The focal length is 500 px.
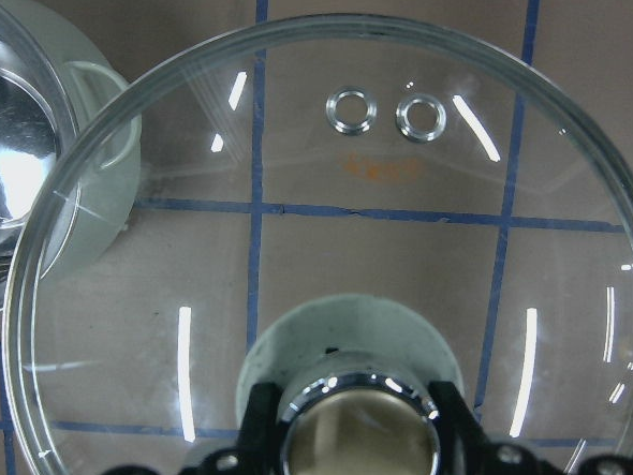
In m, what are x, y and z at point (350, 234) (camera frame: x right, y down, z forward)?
(0.032, -0.003, 0.473)

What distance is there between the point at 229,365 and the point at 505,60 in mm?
393

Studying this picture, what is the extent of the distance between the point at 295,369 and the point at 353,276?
0.328 metres

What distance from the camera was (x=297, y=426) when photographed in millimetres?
132

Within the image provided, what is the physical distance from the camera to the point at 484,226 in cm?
47.4

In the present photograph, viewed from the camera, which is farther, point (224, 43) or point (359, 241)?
point (359, 241)

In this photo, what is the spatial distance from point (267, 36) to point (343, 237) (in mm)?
301

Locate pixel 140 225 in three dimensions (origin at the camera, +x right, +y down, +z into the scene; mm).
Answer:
(-165, -11, 466)

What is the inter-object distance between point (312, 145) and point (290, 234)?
87 mm

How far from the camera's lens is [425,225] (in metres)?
0.473

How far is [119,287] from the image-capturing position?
0.486 metres

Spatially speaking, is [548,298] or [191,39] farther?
[548,298]

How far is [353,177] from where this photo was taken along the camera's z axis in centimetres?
46.2

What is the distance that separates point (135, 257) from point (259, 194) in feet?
0.442

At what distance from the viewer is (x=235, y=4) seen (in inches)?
16.77

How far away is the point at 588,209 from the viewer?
469 mm

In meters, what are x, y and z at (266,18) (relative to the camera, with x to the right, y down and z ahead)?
(-0.044, -0.191, 0.430)

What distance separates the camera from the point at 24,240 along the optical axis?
0.601 feet

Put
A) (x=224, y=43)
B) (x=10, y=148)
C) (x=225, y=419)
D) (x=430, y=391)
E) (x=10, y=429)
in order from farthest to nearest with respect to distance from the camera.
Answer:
1. (x=10, y=429)
2. (x=225, y=419)
3. (x=10, y=148)
4. (x=224, y=43)
5. (x=430, y=391)

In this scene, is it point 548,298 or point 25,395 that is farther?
point 548,298

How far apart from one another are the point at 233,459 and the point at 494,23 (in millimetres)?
438

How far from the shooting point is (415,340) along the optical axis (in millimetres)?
159

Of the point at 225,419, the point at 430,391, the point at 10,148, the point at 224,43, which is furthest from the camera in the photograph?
the point at 225,419
